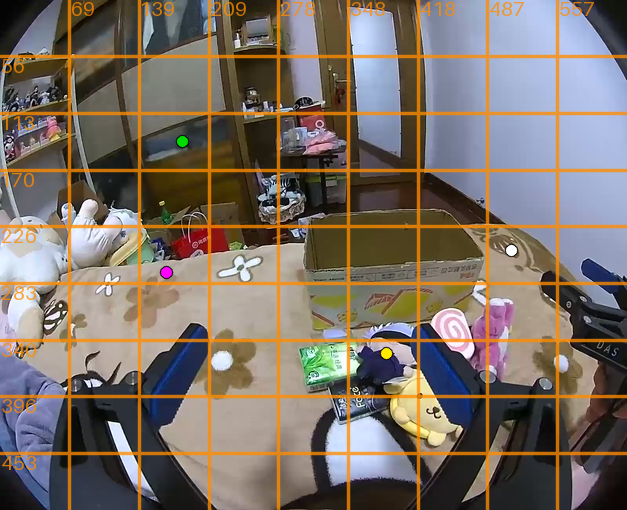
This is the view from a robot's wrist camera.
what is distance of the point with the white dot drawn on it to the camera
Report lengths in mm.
422
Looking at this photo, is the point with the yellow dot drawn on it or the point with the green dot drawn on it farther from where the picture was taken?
point with the green dot drawn on it
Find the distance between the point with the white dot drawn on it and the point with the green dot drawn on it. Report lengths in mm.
1638
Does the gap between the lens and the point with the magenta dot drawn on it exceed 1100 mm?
No
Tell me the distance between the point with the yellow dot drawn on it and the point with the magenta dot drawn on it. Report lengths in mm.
504
